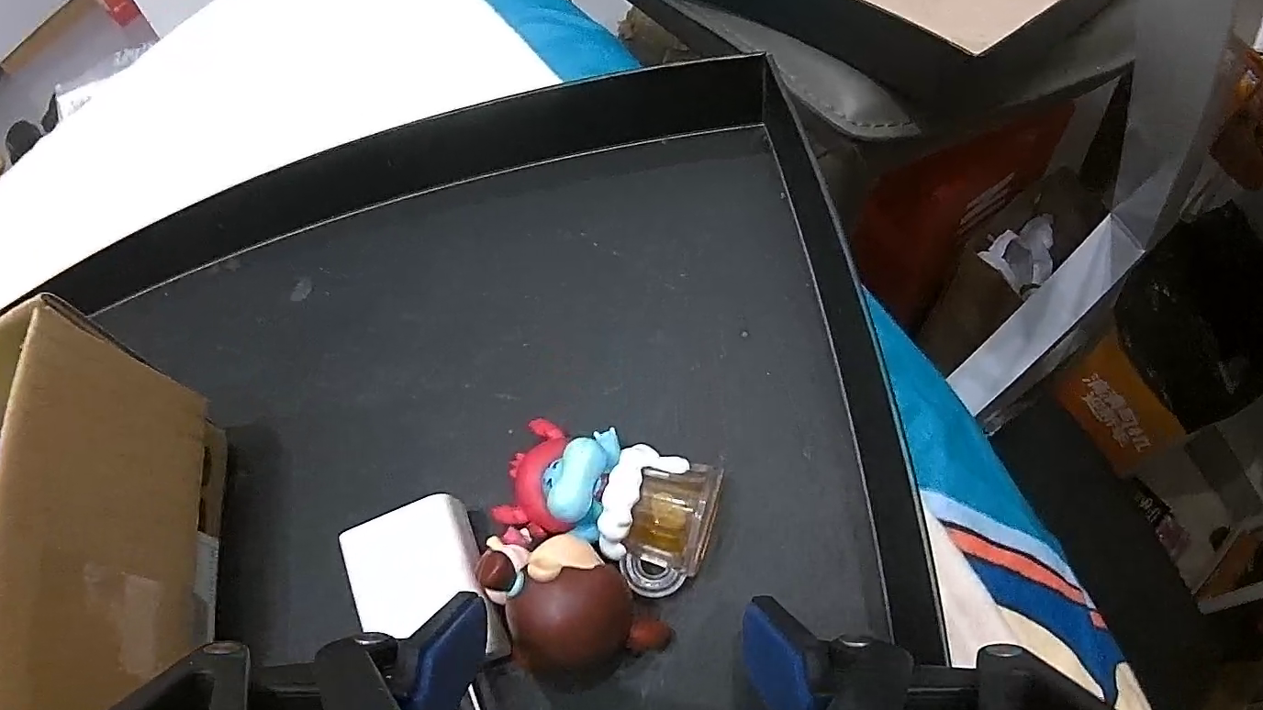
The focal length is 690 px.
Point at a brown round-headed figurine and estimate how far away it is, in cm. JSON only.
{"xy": [572, 609], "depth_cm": 15.5}
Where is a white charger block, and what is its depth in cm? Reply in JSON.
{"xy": [408, 560], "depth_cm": 17.9}
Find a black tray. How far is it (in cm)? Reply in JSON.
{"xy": [628, 253], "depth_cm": 22.4}
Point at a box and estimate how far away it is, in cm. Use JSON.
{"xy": [72, 601], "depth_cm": 13.3}
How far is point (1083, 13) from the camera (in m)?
0.244
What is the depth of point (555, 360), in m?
0.215
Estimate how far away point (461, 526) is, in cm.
18.5
